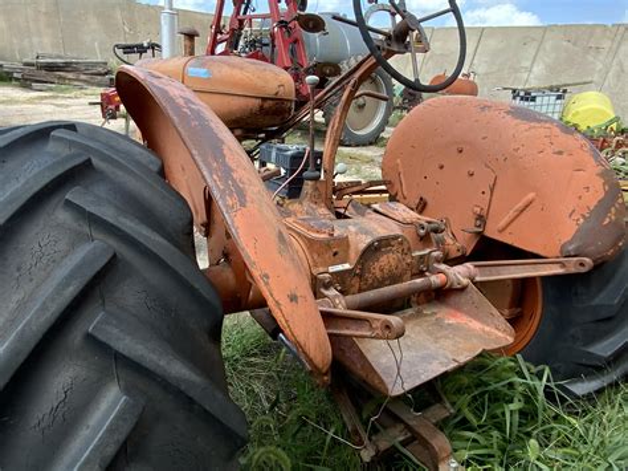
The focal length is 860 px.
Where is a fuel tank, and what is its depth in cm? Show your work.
Pixel: (233, 88)
Opposite edges: (137, 63), (293, 108)
Apparent size = √((293 - 137)² + (108 - 63)²) = 162 px
Real size ≈ 58.1 cm
Distance from the camera = focal length × real size / apparent size = 860 × 58.1 / 162 = 308.4 cm
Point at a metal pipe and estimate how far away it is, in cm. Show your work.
Pixel: (395, 292)
Opposite edges: (346, 304), (447, 279)
Apparent size = √((447 - 346)² + (304 - 279)²) = 104 px
Real size ≈ 30.3 cm
Distance from the camera = focal length × real size / apparent size = 860 × 30.3 / 104 = 250.6 cm
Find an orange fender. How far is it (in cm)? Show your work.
Pixel: (232, 194)
Opposite edges: (129, 67), (330, 361)
Apparent size = √((330 - 129)² + (361 - 67)²) = 356 px
Real size ≈ 93.9 cm
Distance from the camera = focal length × real size / apparent size = 860 × 93.9 / 356 = 226.8 cm
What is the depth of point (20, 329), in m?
2.048
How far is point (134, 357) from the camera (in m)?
2.088
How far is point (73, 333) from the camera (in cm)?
207.6
